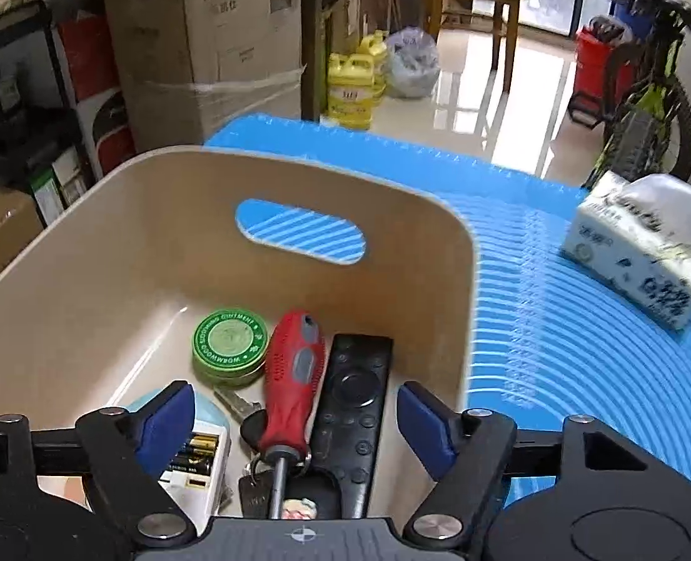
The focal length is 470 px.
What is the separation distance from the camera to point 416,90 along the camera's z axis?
1.584 metres

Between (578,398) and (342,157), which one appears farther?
(342,157)

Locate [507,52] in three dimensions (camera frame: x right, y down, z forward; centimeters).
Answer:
(66.5, -90.5, 163.8)

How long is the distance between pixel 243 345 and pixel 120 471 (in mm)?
210

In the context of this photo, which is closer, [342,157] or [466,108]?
[342,157]

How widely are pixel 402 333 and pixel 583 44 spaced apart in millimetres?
1973

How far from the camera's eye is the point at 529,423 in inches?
10.52

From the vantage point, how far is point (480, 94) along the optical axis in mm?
1738

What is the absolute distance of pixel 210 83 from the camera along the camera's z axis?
0.845 metres

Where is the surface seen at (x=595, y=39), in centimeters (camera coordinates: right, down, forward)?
(107.2, -100.2, 156.8)

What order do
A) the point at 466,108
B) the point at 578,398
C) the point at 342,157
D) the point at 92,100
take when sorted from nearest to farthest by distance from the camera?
the point at 578,398, the point at 342,157, the point at 92,100, the point at 466,108

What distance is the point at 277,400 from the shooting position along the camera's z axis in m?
0.235

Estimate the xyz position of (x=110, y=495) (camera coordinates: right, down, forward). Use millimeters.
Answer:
(-35, 33, 60)

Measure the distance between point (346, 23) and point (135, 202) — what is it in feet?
4.467

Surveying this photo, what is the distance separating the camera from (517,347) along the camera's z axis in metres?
0.309

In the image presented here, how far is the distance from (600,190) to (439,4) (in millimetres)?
1548

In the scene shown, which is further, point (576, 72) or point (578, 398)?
point (576, 72)

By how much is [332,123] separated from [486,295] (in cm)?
114.6

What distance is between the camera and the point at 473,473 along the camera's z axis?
7.2 centimetres

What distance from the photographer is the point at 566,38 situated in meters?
2.420

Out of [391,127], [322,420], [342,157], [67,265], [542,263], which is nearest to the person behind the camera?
[67,265]

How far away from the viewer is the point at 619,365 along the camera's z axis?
0.978 ft

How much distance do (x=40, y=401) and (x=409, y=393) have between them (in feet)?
0.659
